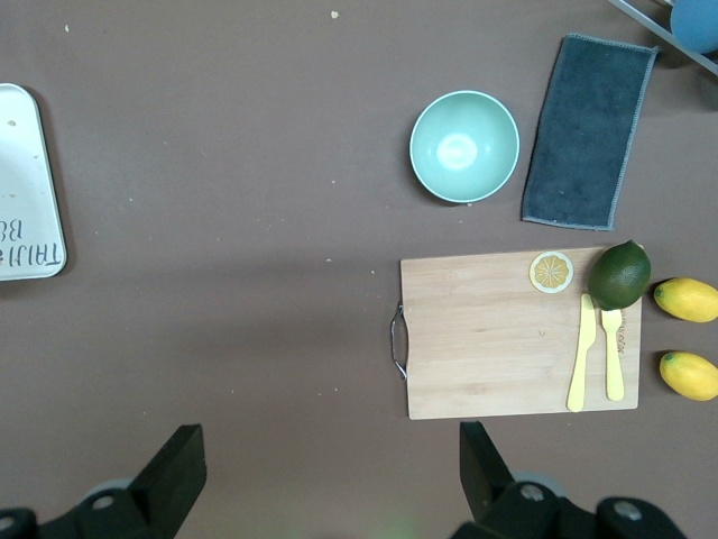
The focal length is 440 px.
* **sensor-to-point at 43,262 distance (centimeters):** 62.5
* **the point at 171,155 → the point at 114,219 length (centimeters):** 12.5
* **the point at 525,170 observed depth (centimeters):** 58.5
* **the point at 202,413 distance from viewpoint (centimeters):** 65.9
